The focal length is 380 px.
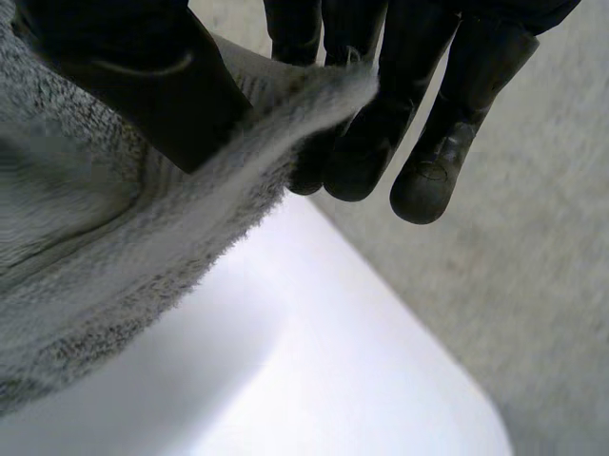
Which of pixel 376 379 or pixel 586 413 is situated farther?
pixel 586 413

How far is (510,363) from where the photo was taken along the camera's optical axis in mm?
622

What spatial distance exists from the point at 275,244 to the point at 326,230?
0.203 metres

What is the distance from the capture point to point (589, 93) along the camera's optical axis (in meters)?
0.537

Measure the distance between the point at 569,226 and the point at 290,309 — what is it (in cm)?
47.4

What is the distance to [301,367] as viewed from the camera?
1.004ft

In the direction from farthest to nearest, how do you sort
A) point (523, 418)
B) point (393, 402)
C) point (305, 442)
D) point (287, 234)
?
point (523, 418) → point (287, 234) → point (393, 402) → point (305, 442)

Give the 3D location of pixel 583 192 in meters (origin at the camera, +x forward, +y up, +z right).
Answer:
(0.556, 0.049, 0.424)

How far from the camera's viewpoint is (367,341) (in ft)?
1.438

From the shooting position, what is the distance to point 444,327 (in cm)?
64.9

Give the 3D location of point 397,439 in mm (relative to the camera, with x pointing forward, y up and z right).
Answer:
(334, -193, 86)

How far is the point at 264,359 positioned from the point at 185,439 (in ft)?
0.309

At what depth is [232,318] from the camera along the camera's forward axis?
29.0 centimetres

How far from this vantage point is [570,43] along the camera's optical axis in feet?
1.757

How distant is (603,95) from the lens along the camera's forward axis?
0.532 metres

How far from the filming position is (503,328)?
618 mm

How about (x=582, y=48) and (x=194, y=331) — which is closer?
(x=194, y=331)

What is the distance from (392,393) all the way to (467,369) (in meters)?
0.332

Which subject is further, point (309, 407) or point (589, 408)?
point (589, 408)

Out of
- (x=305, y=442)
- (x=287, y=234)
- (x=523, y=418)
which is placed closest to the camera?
(x=305, y=442)

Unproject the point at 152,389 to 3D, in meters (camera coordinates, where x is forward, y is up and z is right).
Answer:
(0.199, -0.088, -0.080)

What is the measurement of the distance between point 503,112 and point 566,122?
8.7cm

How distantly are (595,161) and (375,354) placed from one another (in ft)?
1.445
